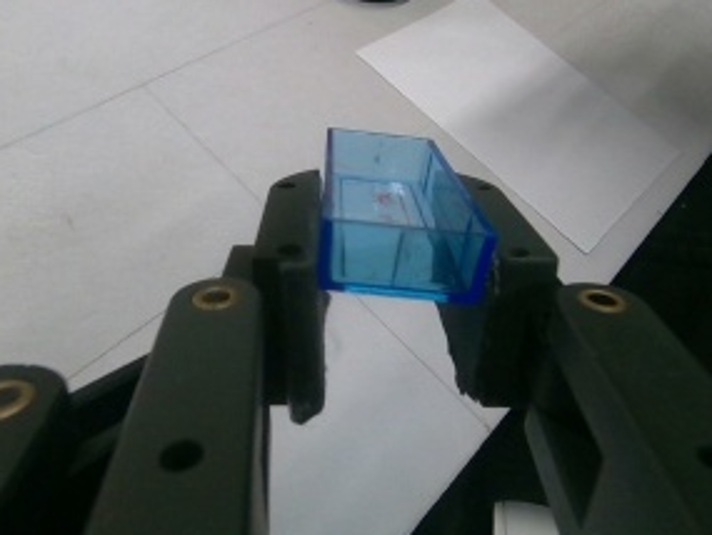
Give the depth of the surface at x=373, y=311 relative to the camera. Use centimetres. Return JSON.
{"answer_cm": 20.2}

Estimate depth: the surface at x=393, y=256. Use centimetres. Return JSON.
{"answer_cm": 9.4}

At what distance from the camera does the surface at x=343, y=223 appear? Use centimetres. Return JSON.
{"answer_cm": 9.2}

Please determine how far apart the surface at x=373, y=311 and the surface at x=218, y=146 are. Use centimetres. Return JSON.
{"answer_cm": 9.4}

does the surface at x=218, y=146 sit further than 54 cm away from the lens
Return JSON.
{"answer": false}

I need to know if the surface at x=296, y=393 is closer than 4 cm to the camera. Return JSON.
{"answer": false}

